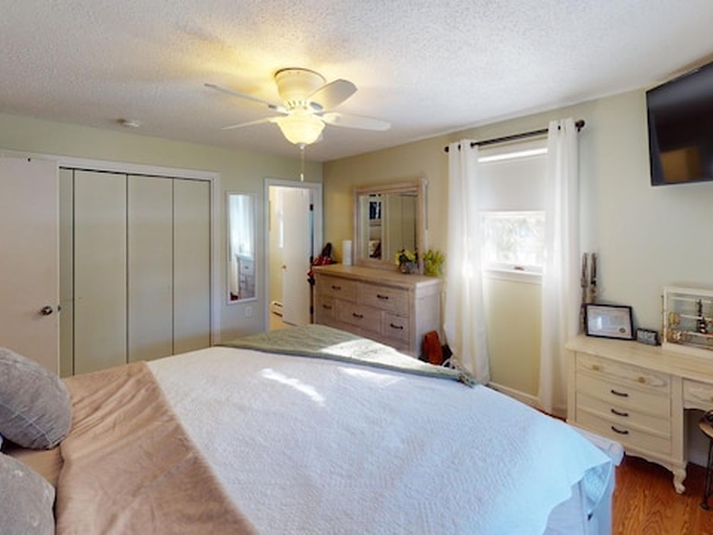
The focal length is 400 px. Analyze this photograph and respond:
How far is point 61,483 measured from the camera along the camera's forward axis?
114cm

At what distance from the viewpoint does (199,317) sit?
432 centimetres

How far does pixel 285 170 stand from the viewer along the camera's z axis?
15.7ft

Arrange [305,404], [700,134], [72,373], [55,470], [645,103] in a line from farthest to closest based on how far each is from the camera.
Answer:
[72,373], [645,103], [700,134], [305,404], [55,470]

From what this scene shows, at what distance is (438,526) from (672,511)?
1800mm

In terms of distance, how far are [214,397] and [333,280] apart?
2.56m

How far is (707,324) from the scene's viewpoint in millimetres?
2139

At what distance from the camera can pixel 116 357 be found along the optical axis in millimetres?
3850

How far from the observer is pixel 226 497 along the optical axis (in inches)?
40.6

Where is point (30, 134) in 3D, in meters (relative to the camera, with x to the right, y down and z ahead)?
(-2.53, -1.04, 3.34)

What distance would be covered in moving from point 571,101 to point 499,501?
2.63 meters

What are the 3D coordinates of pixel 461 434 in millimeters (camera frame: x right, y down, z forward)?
(362, 571, 1340)

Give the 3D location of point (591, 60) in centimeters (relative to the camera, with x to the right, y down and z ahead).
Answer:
(124, -109, 201)

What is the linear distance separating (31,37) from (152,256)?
2294 mm

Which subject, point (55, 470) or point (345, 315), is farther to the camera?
point (345, 315)

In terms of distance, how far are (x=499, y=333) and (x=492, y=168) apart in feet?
4.54

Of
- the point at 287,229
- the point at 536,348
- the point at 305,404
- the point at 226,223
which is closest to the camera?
the point at 305,404

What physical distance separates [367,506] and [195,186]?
3854 millimetres

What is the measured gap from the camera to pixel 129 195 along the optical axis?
387 centimetres

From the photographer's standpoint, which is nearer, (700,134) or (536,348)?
(700,134)

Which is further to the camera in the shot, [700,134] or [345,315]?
[345,315]

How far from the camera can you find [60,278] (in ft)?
11.6

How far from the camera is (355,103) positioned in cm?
277
